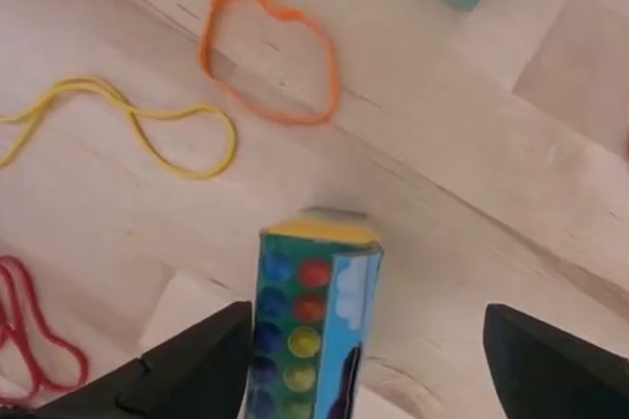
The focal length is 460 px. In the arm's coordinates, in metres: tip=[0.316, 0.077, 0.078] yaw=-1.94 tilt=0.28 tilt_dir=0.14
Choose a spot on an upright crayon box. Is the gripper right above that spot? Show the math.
Upright crayon box: at (308, 356)
Going straight down, the gripper lands at: (386, 260)
Error right in the picture ≈ -0.015 m
Error up in the picture ≈ -0.008 m
Picture right, in the arm's axes = (cos(yaw), sin(yaw)) = (cos(-1.94), sin(-1.94)) = (-0.361, -0.933)
Picture up, in the arm's axes = (-sin(yaw), cos(yaw)) = (0.933, -0.361)
Move = error right * picture right + error up * picture up = -0.015 * (-0.361, -0.933) + (-0.008) * (0.933, -0.361) = (-0.002, 0.017) m
Goal = tip + move = (0.316, 0.077) + (-0.002, 0.017) = (0.314, 0.094) m
Length of the move = sqrt((-0.002)^2 + 0.017^2) = 0.017 m
Lined up (within 0.02 m)? 0.017 < 0.02, so yes
